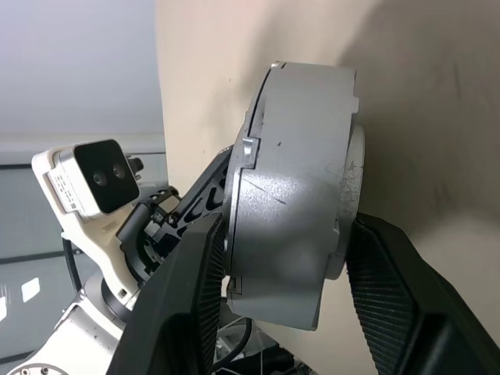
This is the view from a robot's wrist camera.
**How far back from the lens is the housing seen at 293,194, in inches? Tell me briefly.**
The distance from the camera to the housing seen at 293,194 is 3.2 inches.

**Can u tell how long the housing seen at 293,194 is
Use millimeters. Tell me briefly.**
The longest visible dimension of the housing seen at 293,194 is 81 millimeters.

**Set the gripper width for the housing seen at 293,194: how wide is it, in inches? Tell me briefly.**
Measured across, the housing seen at 293,194 comes to 1.4 inches.

